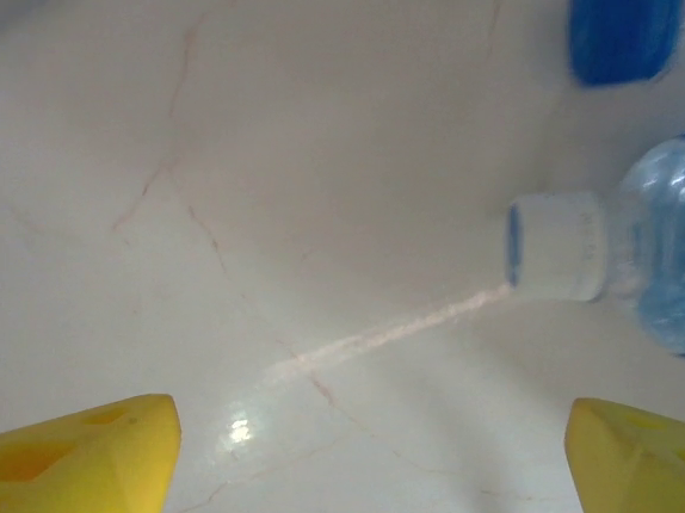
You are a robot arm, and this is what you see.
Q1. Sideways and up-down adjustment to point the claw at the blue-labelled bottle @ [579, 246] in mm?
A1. right: 66mm; up: 7mm

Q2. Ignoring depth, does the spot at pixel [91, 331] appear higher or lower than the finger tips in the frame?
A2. higher

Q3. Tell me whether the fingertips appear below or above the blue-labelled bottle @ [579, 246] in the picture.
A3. below

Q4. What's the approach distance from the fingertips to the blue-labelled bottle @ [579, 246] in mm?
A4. 67mm

